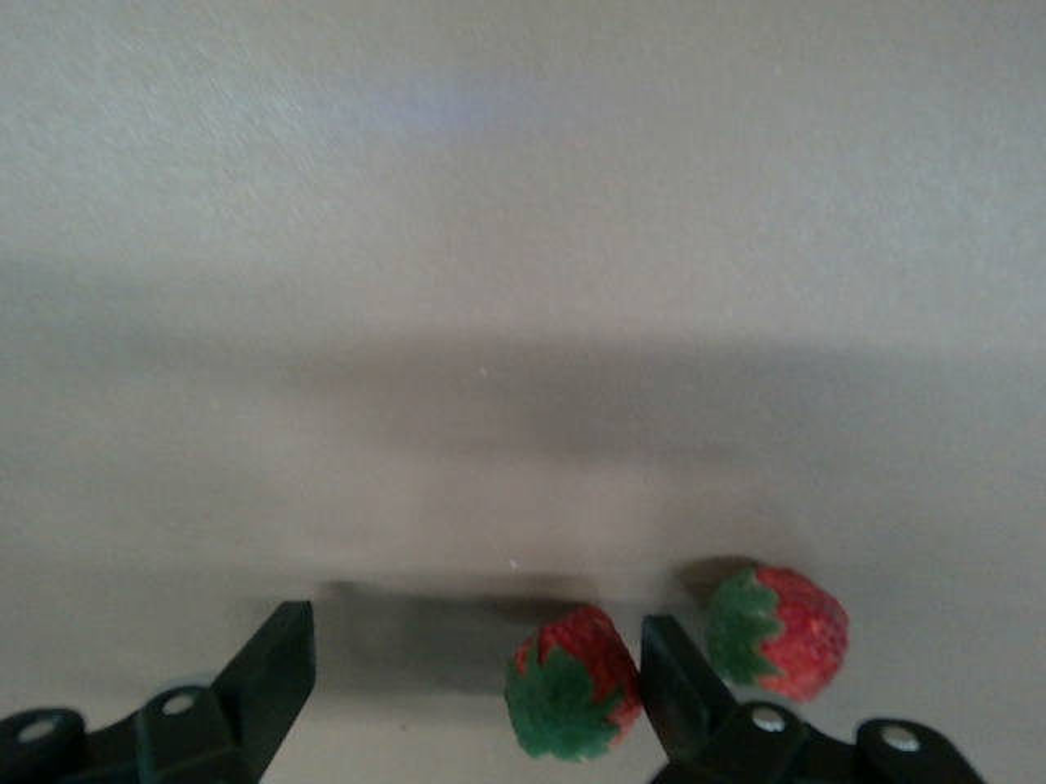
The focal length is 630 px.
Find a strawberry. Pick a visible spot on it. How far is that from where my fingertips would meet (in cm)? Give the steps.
Where the fingertips would meet: at (485, 624), depth: about 16.4 cm
Strawberry: at (571, 680), depth: about 14.0 cm
Forward = object depth - fingertip depth = 14.0 - 16.4 = -2.4 cm
Right of the fingertips: about 2.1 cm
Down from the fingertips: about 0.4 cm
Total distance = sqrt(forward^2 + right^2 + down^2) = sqrt((-2.4)^2 + 2.1^2 + 0.4^2) = 3.2 cm
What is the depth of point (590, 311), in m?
0.15
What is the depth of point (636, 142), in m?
0.14
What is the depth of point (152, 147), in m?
0.14
